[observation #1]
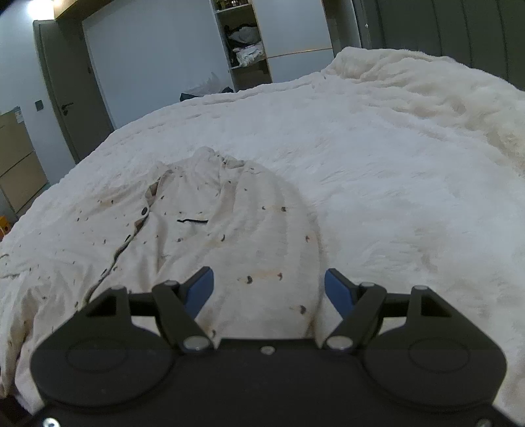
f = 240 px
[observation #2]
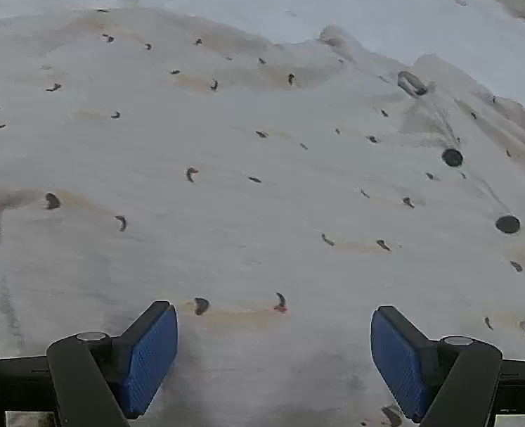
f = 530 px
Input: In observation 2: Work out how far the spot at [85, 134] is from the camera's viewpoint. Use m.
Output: 0.251
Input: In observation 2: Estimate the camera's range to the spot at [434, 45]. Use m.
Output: 0.631
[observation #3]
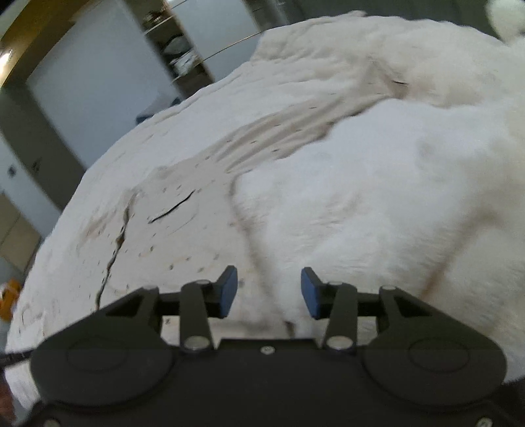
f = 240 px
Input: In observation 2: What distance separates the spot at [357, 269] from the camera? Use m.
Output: 0.214
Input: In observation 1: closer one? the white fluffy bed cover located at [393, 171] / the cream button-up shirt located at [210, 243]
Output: cream button-up shirt
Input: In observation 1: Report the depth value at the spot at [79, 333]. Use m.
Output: 0.049
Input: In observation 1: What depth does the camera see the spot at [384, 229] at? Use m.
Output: 0.227
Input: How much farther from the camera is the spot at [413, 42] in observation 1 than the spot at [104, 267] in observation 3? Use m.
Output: 0.401
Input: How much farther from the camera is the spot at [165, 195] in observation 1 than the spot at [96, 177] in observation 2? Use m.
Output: 0.178
